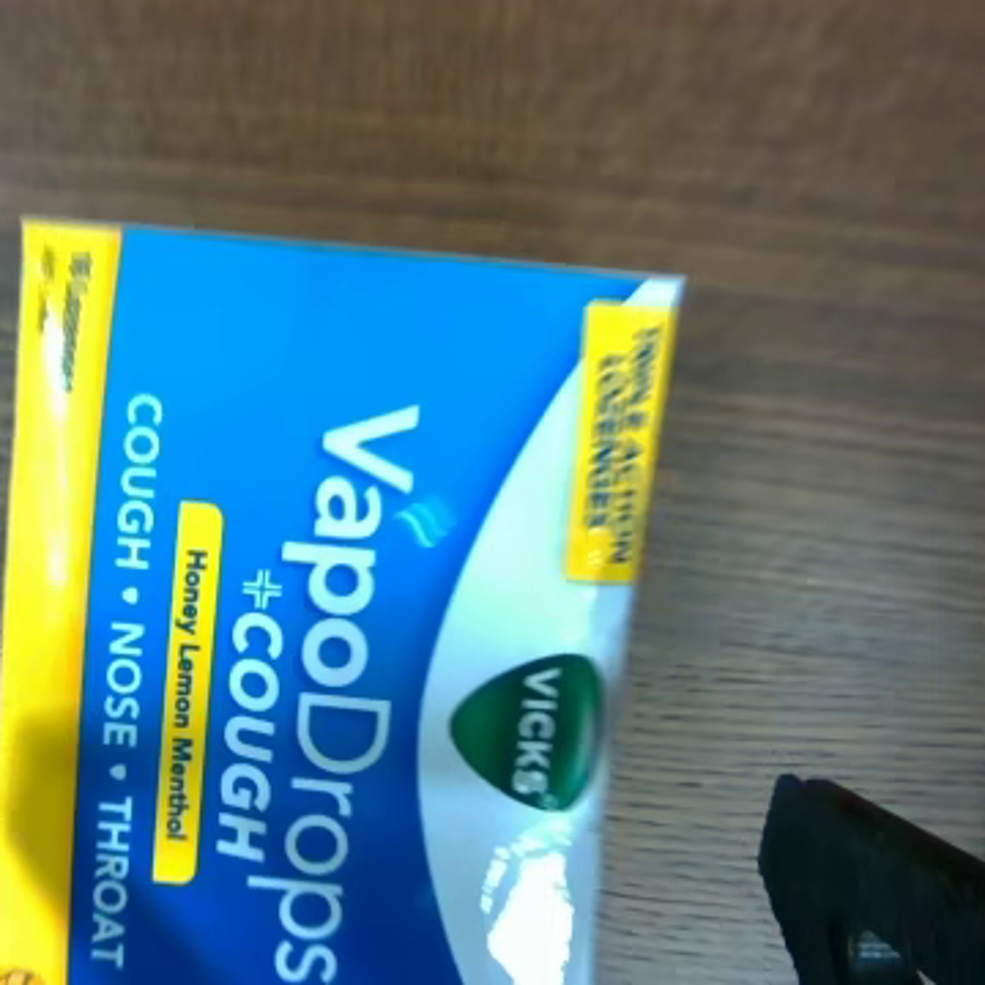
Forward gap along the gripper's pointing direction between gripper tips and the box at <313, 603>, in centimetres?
It's 1.9 centimetres.
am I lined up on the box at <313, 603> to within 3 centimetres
Yes.
